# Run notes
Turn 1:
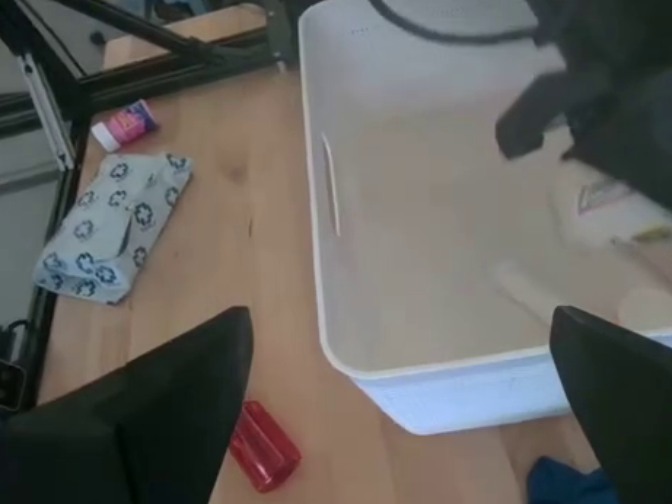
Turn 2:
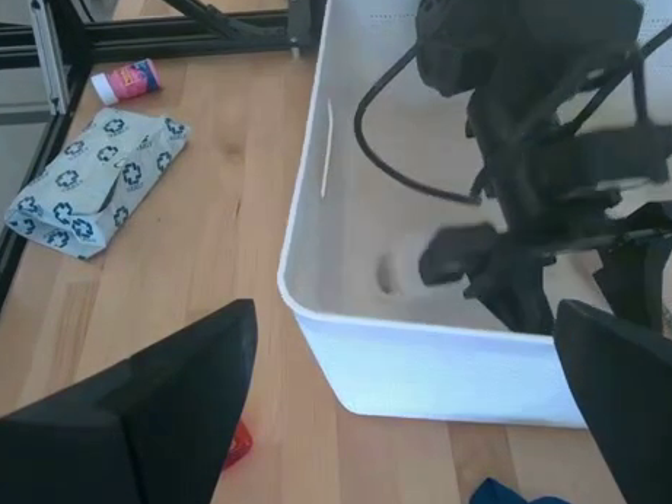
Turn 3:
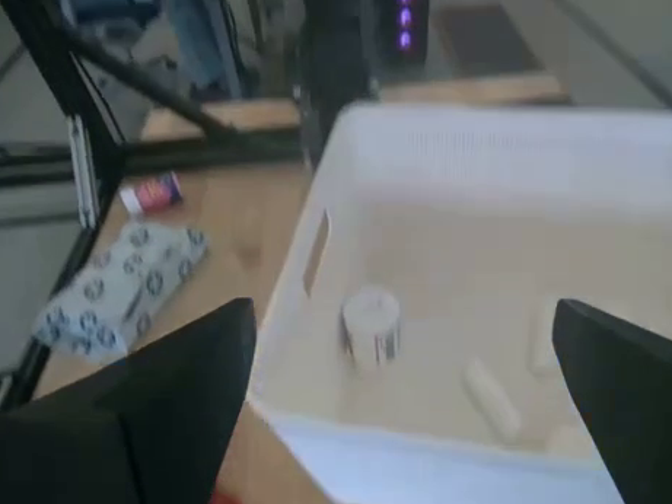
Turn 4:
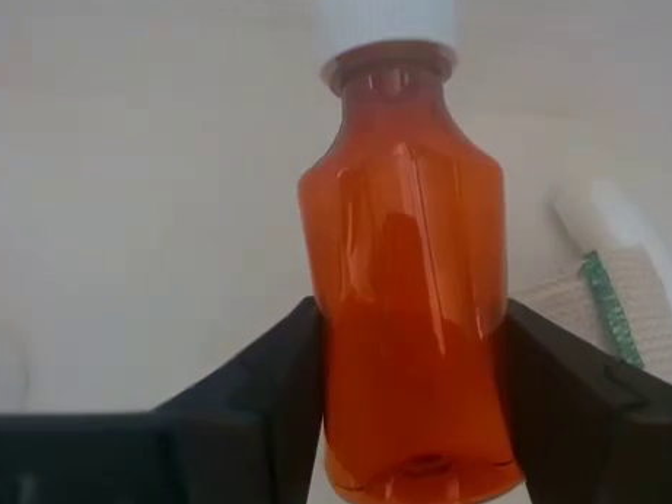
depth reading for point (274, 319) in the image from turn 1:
46.8 cm
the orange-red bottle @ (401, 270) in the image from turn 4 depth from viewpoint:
8.3 cm
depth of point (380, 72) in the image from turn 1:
42.6 cm
